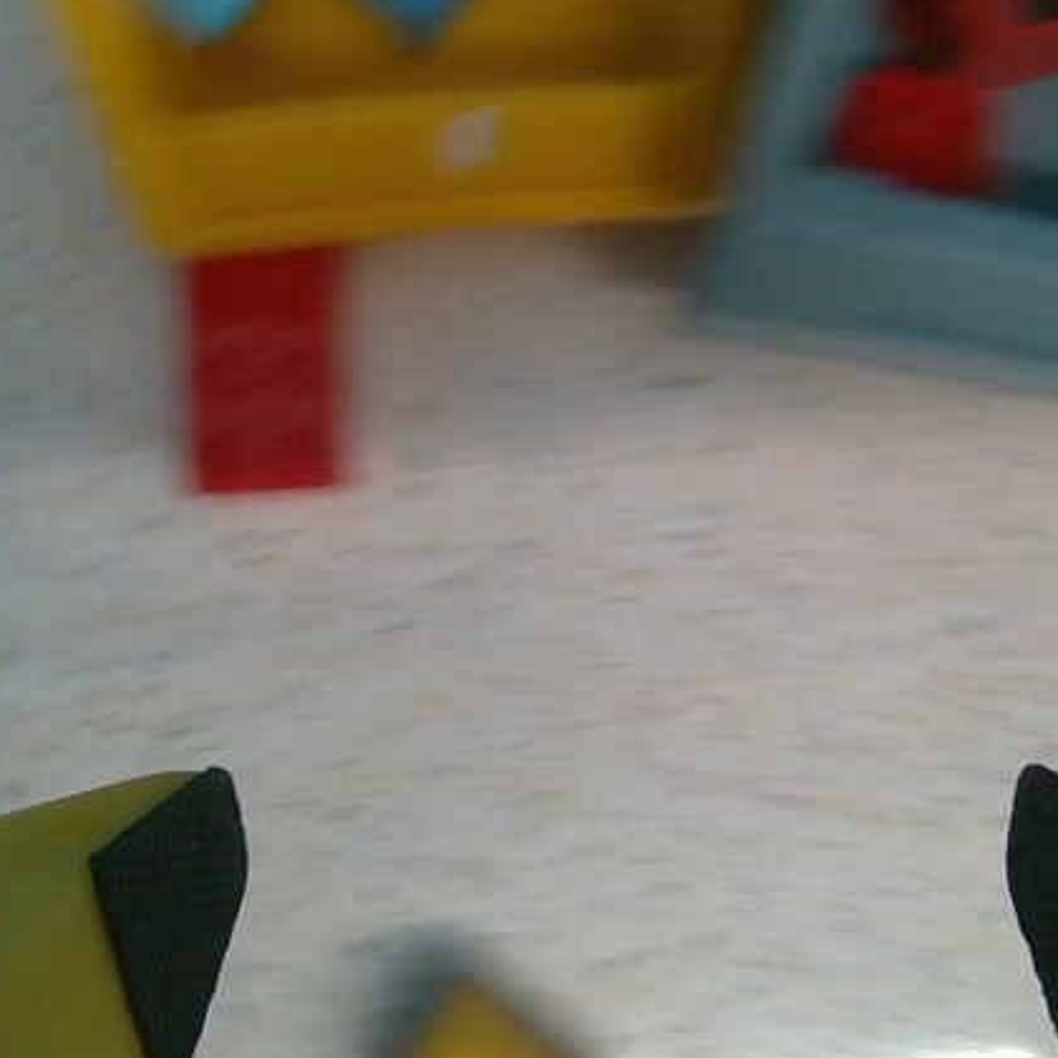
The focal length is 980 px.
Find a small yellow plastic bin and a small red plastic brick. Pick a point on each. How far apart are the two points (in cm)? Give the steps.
Small yellow plastic bin: pixel (578, 91), depth ≈ 18.4 cm
Small red plastic brick: pixel (265, 394), depth ≈ 19.8 cm
Gap across the image ≈ 8.5 cm
Depth gap = 19.8 - 18.4 = 1.4 cm
Total distance = sqrt(gap across the image^2 + depth gap^2) = sqrt(8.5^2 + 1.4^2) = 8.6 cm
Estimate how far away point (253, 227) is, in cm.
19.0
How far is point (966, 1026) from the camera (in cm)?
22.4
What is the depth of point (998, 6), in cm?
21.9
